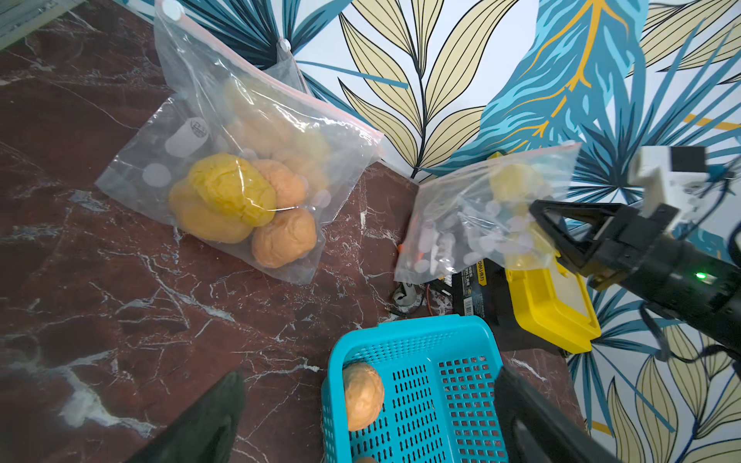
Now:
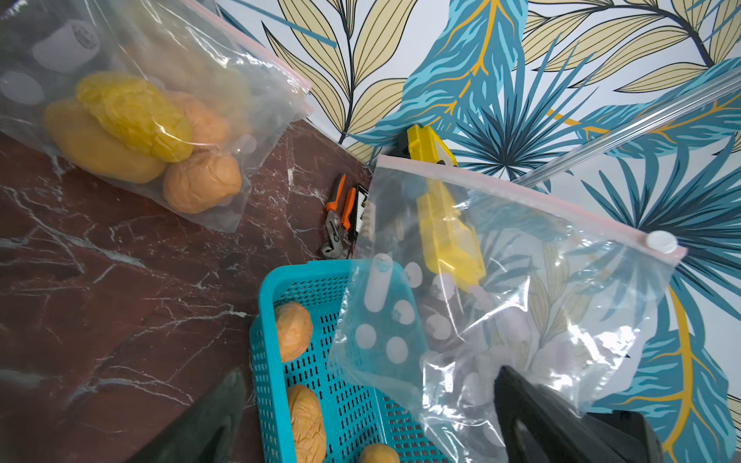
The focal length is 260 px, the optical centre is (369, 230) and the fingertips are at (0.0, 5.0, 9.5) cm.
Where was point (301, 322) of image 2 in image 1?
[372, 391]
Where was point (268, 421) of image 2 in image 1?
out of view
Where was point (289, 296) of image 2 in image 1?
[359, 356]
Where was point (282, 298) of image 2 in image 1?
[352, 359]
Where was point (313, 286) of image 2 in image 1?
[384, 347]
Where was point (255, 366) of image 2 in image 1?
[325, 429]
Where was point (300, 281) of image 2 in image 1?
[370, 344]
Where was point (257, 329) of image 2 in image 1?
[327, 393]
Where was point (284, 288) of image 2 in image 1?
[354, 352]
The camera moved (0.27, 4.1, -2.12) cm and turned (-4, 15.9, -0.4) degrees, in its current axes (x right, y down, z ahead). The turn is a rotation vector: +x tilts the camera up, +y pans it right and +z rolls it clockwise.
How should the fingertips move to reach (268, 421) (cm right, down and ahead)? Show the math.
In image 1: out of view, so can't triangulate
Depth ~ 25.9 cm
Right of the camera ~ -10.2 cm
Down from the camera ~ 17.9 cm
From the fingertips = (right, down, depth) - fingertips = (-10.2, 17.9, 25.9) - (0.0, 5.0, 9.5) = (-10.2, 12.9, 16.4) cm
Would closing now pinch that exact spot? no
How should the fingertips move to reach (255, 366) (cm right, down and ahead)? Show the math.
In image 1: (325, 429)
Lens distortion: small
Corrected for the turn = (325, 429) rotated by (4, -15.9, 0.4) degrees = (248, 417)
Shift in y = 417 - 366 = 51 px
Pixels from centre = 417 - 230 = 187 px
Depth = (focal length * move down - pixels from centre * move ahead) / shift = (260 * 4.1 - 187 * (-2.12)) / 51 = (1066 - (-396.44)) / 51 = 1462.44 / 51 = 28.7 cm
Right of the camera ~ -12.7 cm
Down from the camera ~ 14.2 cm
From the fingertips = (right, down, depth) - fingertips = (-12.7, 14.2, 28.7) - (0.0, 5.0, 9.5) = (-12.7, 9.2, 19.2) cm
Would closing now pinch that exact spot? no
